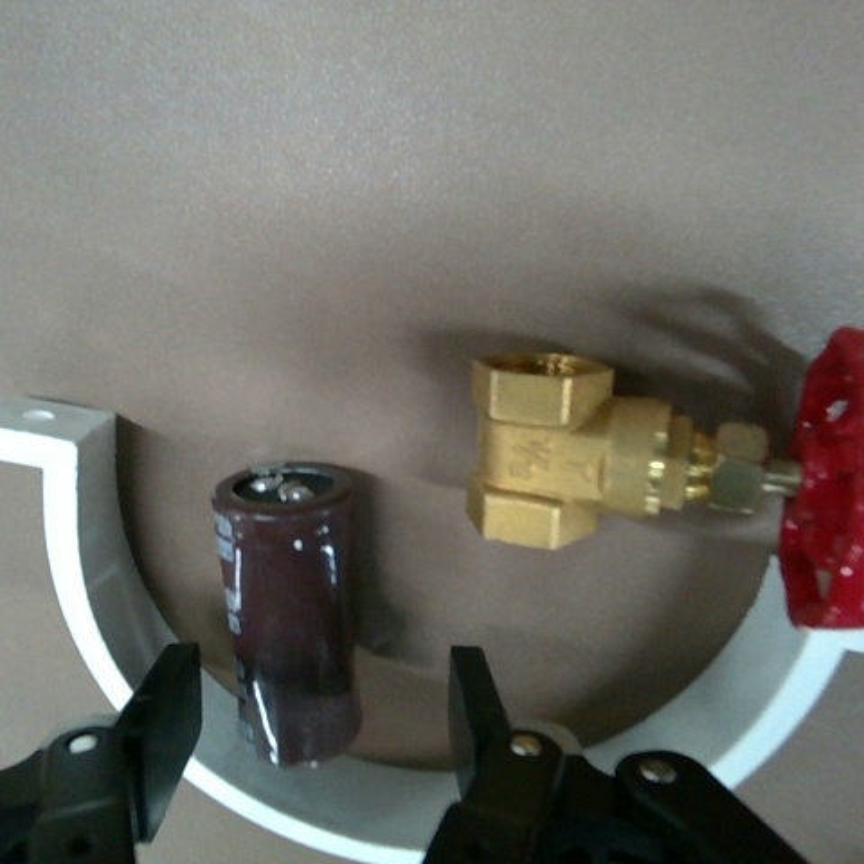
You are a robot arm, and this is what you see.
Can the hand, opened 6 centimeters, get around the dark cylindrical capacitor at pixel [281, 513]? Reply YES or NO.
YES
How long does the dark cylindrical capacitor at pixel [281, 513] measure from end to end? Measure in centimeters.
Probably 6.5 centimeters.
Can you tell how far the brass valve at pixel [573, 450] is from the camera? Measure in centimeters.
12.7 centimeters or so.
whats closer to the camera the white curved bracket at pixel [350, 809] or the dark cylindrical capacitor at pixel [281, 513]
The dark cylindrical capacitor is closer to the camera.
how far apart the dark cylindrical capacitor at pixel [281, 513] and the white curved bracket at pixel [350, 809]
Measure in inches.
3.3 inches or so.
